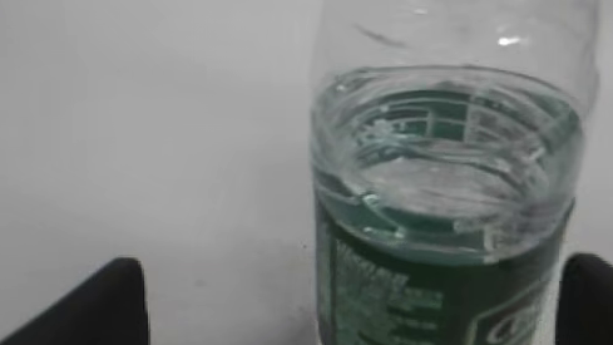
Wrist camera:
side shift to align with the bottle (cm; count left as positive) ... -2.2
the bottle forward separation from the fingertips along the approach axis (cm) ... 0.6
